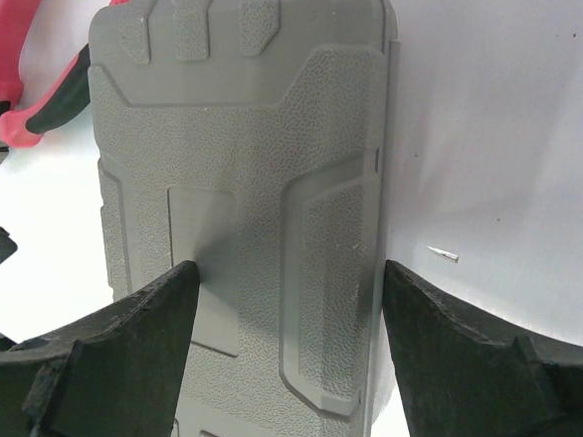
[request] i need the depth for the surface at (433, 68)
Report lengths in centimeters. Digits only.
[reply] 14.3
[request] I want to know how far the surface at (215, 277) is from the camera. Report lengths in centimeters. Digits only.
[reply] 14.8
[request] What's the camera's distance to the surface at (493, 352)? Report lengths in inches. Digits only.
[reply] 2.7
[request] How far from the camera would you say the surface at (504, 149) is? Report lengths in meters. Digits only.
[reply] 0.138
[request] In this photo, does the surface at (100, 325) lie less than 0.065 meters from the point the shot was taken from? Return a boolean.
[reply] false
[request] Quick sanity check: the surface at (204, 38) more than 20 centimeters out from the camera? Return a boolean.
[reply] false
